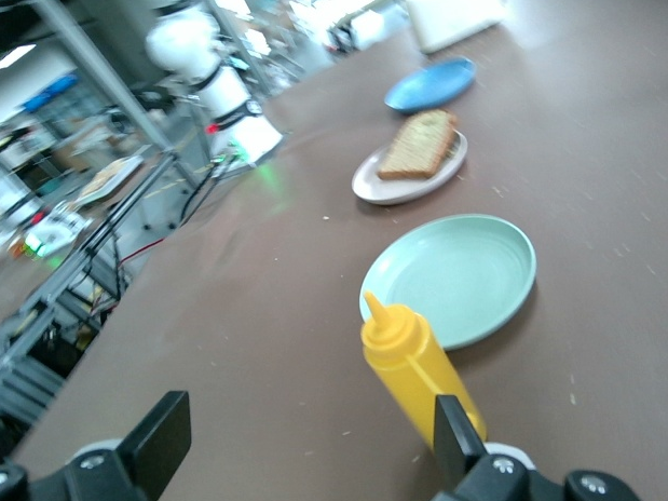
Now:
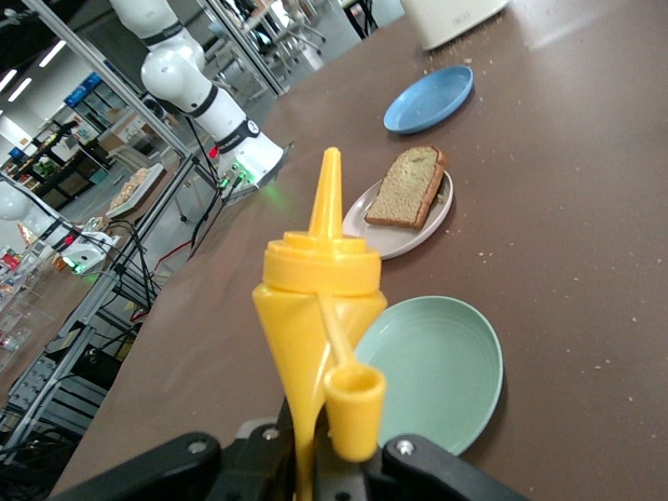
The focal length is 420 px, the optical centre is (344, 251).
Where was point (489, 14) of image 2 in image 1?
[482, 27]
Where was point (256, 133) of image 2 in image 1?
[258, 113]
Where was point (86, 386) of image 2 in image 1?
[41, 371]
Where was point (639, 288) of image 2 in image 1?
[648, 197]
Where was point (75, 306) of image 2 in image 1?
[38, 284]
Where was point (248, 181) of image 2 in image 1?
[243, 160]
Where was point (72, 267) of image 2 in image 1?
[35, 248]
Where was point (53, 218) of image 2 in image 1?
[21, 194]
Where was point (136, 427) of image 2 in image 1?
[128, 370]
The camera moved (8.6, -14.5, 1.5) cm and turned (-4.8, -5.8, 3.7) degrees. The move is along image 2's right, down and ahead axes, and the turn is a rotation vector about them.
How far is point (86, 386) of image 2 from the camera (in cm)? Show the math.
Match in image 1: (41, 371)
Lens distortion: small
Without the rotation = (41, 371) rotated by (4.8, 5.8, -3.7) degrees = (113, 344)
Shift in y = 344 - 386 = -42 px
Pixels from centre = 344 - 251 = 93 px
Depth = (focal length * move down - pixels from centre * move ahead) / shift = (420 * (-14.5) - 93 * 1.5) / (-42) = (-6090 - 139.5) / (-42) = -6229.5 / (-42) = 148.3 cm
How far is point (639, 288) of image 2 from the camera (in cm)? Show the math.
Match in image 1: (648, 197)
Lens distortion: small
Without the rotation = (648, 197) rotated by (4.8, 5.8, -3.7) degrees = (719, 131)
Shift in y = 131 - 288 = -157 px
Pixels from centre = 131 - 251 = -120 px
Depth = (focal length * move down - pixels from centre * move ahead) / shift = (420 * (-14.5) - (-120) * 1.5) / (-157) = (-6090 - (-180)) / (-157) = -5910 / (-157) = 37.6 cm
